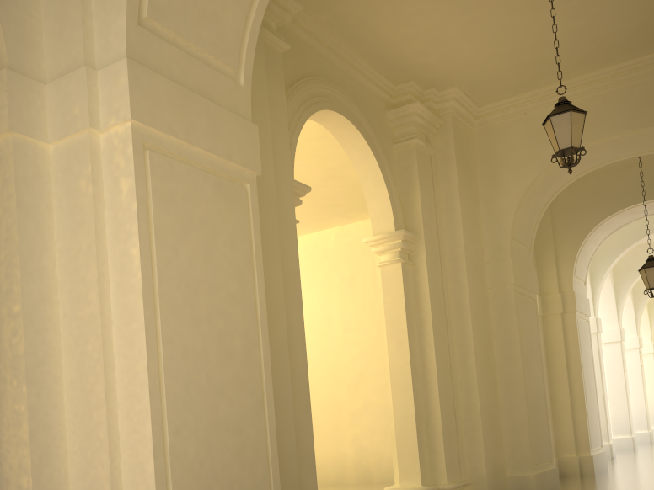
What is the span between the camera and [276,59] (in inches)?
338

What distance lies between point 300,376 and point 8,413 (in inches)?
135

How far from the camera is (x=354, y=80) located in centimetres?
1107

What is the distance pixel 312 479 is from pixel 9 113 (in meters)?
4.47

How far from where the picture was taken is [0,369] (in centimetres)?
493

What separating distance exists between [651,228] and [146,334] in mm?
18711

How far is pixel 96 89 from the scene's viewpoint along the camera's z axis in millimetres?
5339

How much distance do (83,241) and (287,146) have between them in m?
3.66

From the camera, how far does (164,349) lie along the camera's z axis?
495 centimetres

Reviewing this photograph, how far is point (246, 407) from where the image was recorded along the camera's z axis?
5571 mm

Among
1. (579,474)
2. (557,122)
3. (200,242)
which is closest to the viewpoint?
(200,242)

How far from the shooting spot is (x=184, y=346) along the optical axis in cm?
513

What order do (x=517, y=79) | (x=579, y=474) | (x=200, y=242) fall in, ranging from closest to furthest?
1. (x=200, y=242)
2. (x=517, y=79)
3. (x=579, y=474)

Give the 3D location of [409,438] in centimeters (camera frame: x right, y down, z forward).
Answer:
(121, 280, 1050)

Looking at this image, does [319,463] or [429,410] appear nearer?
[429,410]

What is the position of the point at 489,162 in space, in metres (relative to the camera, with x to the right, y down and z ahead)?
(2.74, -1.35, 12.94)

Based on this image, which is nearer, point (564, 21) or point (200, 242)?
point (200, 242)

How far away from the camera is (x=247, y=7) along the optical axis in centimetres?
642

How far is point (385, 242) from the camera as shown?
440 inches

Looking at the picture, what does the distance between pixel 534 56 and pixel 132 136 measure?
25.9ft

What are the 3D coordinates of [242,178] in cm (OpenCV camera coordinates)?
(-69, -52, 618)

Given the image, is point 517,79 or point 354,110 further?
point 517,79

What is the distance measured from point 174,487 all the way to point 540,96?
9.82 metres
